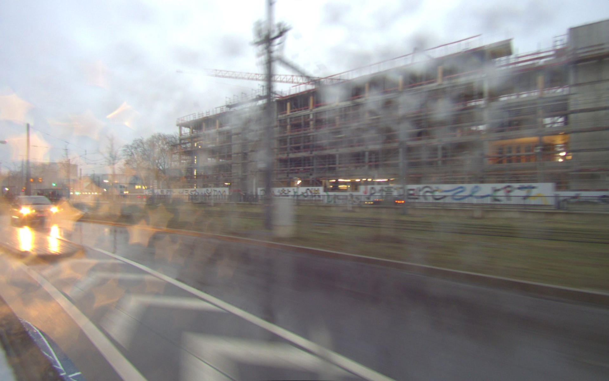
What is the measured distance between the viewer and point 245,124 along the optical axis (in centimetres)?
6705

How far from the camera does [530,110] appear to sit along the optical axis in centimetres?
3482

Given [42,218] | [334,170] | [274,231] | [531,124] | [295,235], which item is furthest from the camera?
[334,170]

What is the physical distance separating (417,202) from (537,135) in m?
14.6

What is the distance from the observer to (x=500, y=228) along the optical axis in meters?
14.3

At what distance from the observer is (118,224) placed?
15.8m

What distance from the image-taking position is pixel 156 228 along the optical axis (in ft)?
43.4

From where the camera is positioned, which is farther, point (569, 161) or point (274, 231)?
point (569, 161)

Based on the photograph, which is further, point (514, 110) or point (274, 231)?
point (514, 110)

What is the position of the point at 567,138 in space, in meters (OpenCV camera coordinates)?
(32.01, -5.94, 37.77)

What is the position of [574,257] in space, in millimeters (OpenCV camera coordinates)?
(6255, 1491, 7200)

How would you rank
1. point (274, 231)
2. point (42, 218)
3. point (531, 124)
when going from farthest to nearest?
point (531, 124) → point (42, 218) → point (274, 231)

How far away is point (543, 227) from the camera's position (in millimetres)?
15077

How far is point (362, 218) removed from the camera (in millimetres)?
20428

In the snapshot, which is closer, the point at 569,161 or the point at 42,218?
the point at 42,218

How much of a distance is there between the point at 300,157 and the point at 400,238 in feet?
157

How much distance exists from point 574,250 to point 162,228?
1387 cm

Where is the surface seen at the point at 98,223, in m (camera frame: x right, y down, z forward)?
(-10.73, 1.78, 16.90)

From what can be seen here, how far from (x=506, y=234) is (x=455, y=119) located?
1432 inches

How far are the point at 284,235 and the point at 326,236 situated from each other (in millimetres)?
1392

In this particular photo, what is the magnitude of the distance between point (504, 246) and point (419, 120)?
3931 cm

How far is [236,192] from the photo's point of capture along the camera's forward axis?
68496 millimetres

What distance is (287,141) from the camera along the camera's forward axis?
59642 mm
